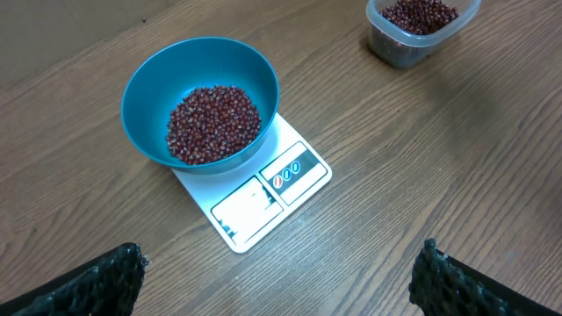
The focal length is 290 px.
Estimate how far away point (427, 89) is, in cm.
42.3
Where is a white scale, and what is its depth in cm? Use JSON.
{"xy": [248, 197], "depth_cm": 33.9}
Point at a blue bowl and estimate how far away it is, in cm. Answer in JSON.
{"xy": [205, 61], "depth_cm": 35.9}
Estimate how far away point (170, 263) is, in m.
0.327
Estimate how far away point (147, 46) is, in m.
0.476
